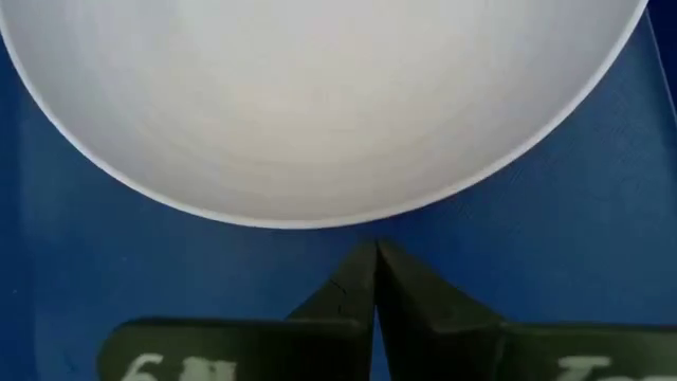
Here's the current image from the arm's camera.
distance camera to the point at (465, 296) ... 68mm
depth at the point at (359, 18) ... 148mm
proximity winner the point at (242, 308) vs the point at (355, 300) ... the point at (355, 300)
